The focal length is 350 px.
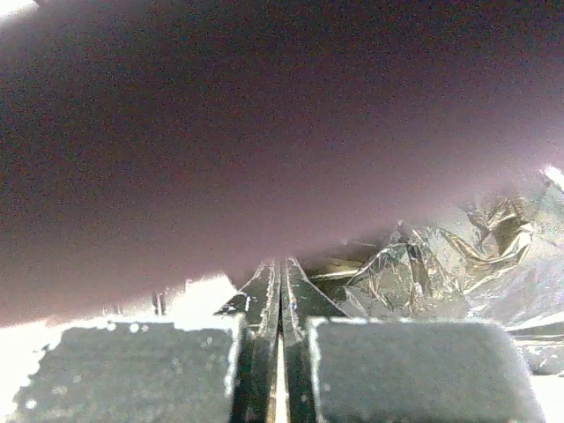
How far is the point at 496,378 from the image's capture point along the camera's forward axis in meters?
0.031

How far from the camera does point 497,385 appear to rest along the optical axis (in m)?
0.030

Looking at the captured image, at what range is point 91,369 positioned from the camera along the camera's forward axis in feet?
0.103

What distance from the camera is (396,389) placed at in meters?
0.030

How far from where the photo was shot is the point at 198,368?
1.52 inches

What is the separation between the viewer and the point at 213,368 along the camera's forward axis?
40mm

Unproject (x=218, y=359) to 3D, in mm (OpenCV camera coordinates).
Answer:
(-8, 17, 41)

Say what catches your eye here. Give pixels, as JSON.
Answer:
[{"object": "blurred purple cable", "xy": [264, 123]}]

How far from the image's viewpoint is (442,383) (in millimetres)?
31

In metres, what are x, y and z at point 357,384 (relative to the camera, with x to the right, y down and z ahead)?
(0.007, 0.017, 0.035)

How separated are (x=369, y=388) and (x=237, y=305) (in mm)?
59

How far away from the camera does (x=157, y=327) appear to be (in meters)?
0.034
